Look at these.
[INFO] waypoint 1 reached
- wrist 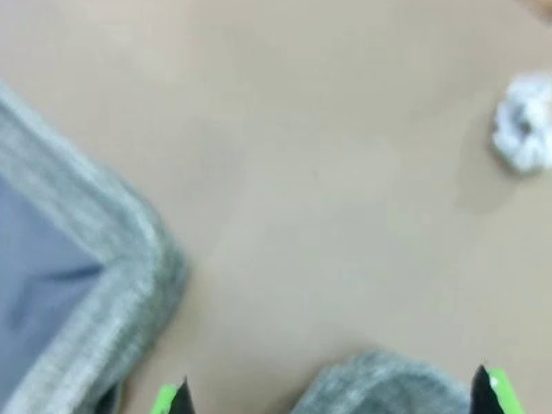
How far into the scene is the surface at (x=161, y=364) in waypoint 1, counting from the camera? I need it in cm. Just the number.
25.1
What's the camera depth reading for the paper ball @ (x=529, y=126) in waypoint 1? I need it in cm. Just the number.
26.7
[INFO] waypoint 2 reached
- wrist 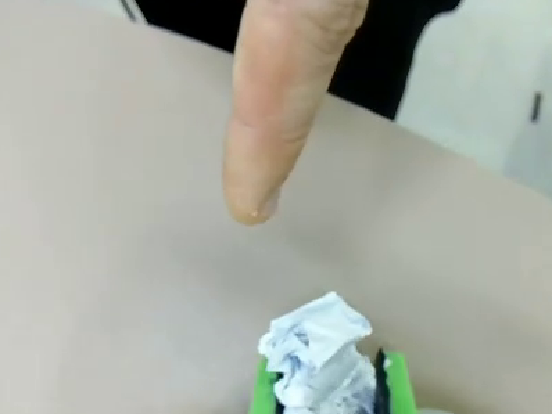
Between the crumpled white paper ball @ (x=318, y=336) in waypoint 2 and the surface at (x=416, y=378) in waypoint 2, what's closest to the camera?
crumpled white paper ball @ (x=318, y=336) in waypoint 2
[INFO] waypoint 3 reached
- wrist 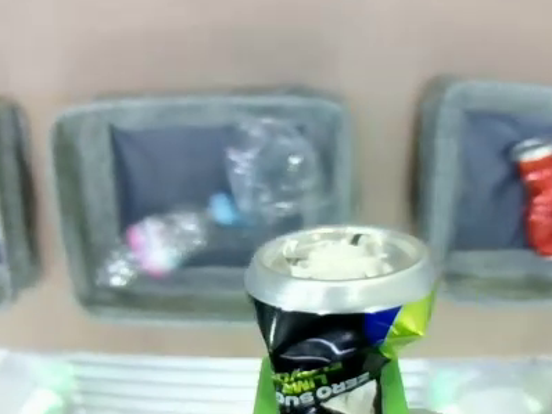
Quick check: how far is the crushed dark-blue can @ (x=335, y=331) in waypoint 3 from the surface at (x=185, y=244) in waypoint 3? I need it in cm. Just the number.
41.6
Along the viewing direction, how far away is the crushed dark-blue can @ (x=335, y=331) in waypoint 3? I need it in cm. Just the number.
10.7
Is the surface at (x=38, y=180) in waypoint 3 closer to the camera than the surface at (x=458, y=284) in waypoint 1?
Nope
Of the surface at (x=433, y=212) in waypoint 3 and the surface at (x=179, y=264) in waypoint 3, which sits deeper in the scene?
surface at (x=179, y=264) in waypoint 3
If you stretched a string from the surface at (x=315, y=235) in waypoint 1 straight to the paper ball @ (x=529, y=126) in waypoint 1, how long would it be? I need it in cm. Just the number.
14.0
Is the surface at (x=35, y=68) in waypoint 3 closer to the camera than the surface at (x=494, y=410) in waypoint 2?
Nope
